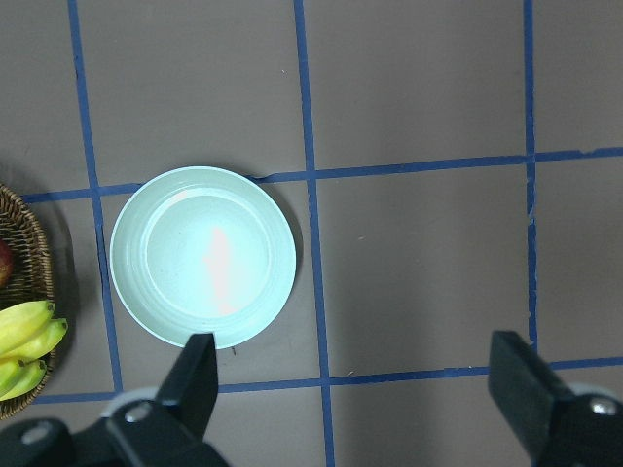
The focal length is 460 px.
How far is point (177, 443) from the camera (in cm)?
8.5
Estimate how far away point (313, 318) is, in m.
0.513
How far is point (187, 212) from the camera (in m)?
0.495
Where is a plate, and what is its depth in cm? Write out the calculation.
Position in the image: (204, 253)
Endpoints: (110, 257), (295, 257)
Size in the image = 295 − 110 = 185 px
Real size ≈ 19.6 cm
Distance = focal length × real size ÷ size in the image = 460 × 19.6 ÷ 185 = 48.7 cm
